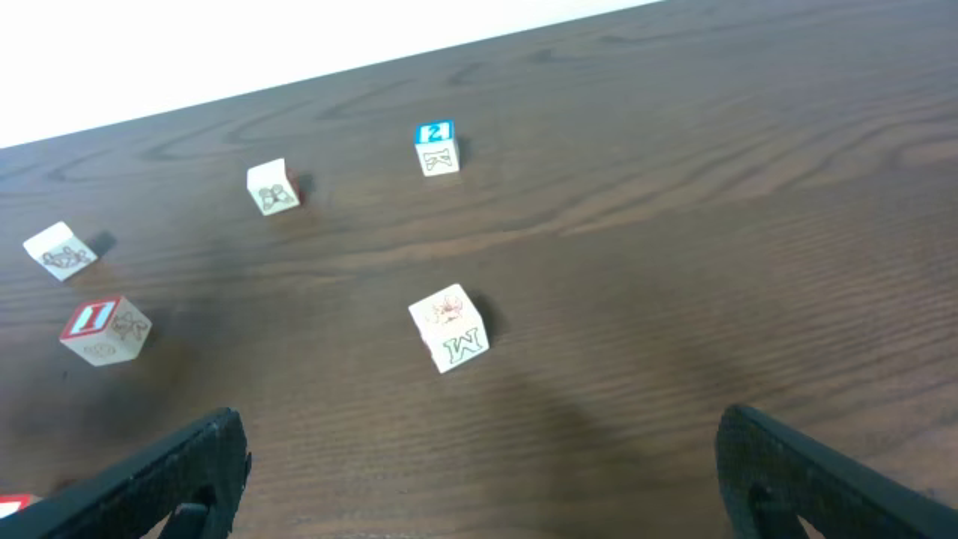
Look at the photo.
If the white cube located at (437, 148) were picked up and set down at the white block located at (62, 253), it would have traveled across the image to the left.
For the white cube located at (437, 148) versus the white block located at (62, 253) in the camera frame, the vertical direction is up.
